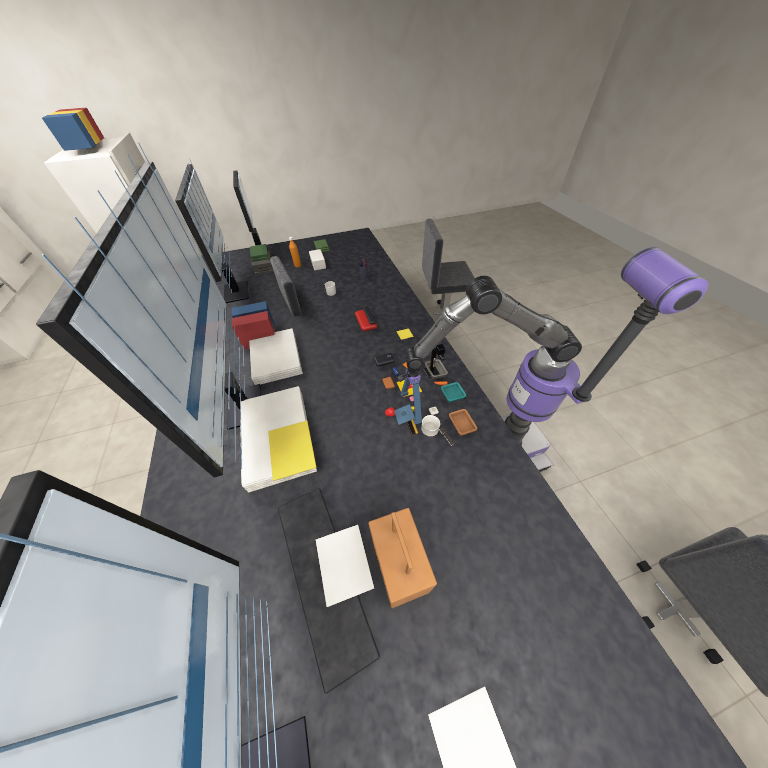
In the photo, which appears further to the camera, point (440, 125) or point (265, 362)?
point (440, 125)

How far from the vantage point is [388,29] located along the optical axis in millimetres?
3524

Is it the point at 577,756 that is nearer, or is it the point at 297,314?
the point at 577,756

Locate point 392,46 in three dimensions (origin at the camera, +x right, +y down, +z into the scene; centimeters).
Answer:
(10.4, -412.2, 363.7)

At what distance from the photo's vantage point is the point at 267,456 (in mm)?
1572

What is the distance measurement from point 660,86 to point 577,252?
243.3cm

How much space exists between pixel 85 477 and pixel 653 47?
8.439m

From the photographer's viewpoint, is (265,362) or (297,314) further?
(297,314)

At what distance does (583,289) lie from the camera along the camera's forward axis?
3.892m

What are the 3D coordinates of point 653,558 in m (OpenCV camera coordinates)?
(1.758, 1.138, 1.942)

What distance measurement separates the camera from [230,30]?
3.171 metres

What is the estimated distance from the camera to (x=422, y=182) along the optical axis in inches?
191.96

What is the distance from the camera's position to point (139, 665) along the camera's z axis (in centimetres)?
52.8

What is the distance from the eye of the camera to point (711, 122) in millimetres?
3824

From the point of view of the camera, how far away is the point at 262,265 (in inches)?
112.93

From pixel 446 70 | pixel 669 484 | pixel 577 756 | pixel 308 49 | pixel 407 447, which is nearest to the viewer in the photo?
pixel 577 756

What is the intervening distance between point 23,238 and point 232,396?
173.77 inches

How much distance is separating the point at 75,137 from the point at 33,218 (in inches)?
82.85

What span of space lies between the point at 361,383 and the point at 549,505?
1253 millimetres

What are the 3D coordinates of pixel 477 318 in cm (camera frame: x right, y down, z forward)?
(112.0, -78.4, 356.6)

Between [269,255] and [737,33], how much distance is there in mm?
5941

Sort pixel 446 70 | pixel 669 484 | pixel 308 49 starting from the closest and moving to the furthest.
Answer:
1. pixel 669 484
2. pixel 308 49
3. pixel 446 70

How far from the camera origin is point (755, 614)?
1.147 metres
